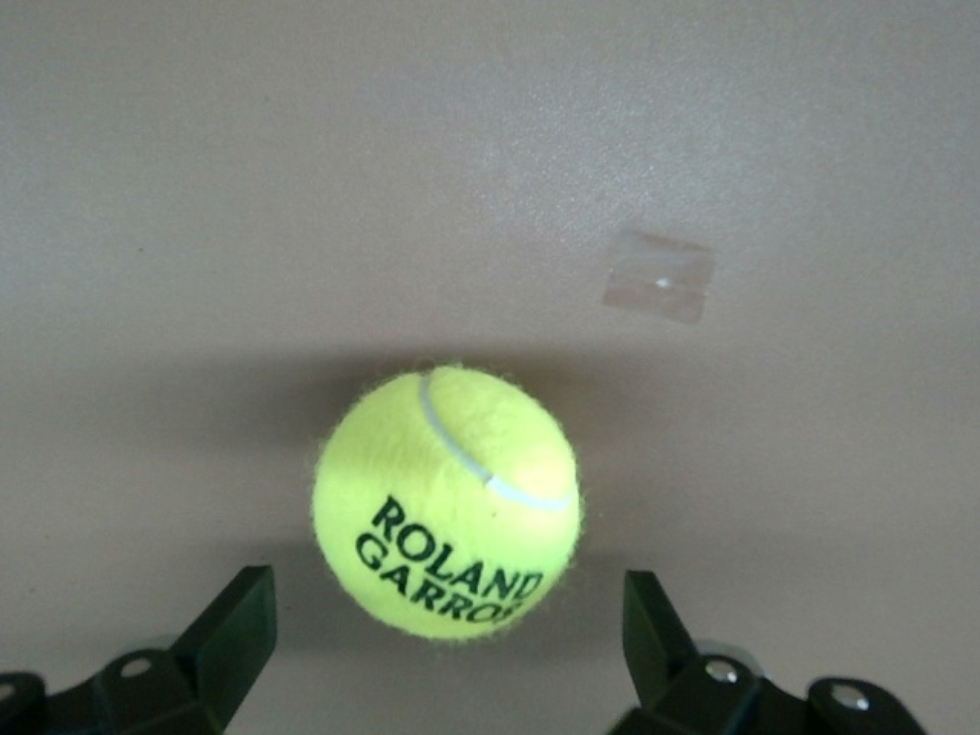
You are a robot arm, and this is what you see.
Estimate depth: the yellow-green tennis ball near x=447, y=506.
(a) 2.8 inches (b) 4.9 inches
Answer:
b
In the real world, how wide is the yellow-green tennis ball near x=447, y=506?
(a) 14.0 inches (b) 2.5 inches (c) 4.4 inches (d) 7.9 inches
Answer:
b
